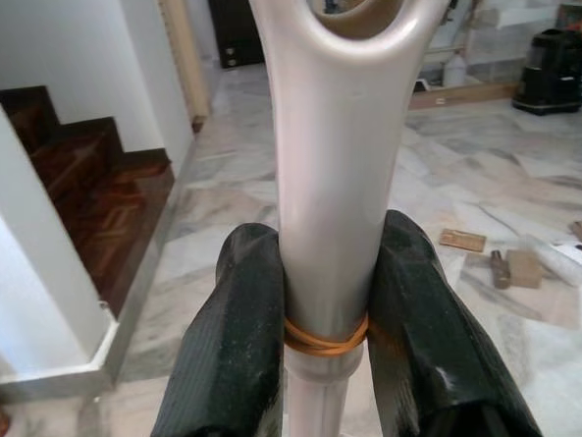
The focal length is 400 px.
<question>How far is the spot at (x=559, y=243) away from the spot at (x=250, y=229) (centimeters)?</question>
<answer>145.7cm</answer>
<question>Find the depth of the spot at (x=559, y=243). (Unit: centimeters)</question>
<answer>126.5cm</answer>
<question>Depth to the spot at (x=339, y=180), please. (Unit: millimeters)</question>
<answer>67mm</answer>
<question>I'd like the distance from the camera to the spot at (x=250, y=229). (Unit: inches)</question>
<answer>3.9in</answer>
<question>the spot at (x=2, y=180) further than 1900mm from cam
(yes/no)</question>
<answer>no</answer>
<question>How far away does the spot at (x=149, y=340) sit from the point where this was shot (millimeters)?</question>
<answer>1167mm</answer>
